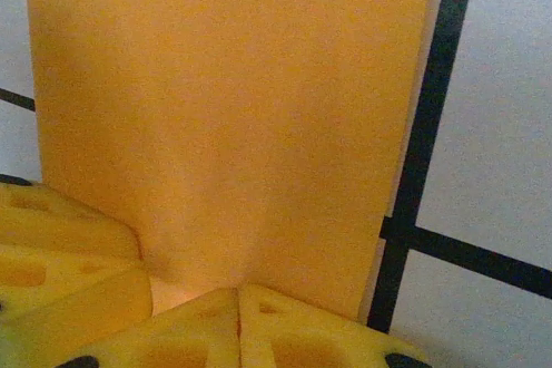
How far forward along the gripper's pointing direction does the paper at column 229, row 65 sit relative to the gripper's fingertips?
Answer:
2.2 cm
lateral offset of the paper at column 229, row 65 from the gripper fingers?
Answer:
0.2 cm left
Tell me whether the paper at column 229, row 65 is above or below the gripper axis in the wrist view, and how far.
Answer:
4.7 cm up
